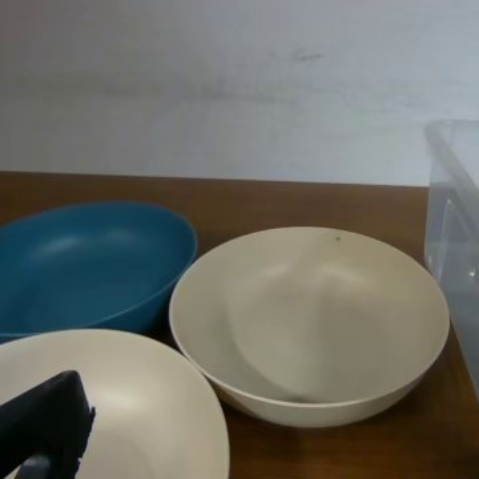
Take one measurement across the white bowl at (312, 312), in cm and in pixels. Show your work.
Real size ≈ 18.4 cm
Opposite edges: (172, 327), (447, 327)
Size in the image = 447 − 172 = 275 px
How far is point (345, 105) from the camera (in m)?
0.570
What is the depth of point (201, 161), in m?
0.622
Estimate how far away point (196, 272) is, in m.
0.340
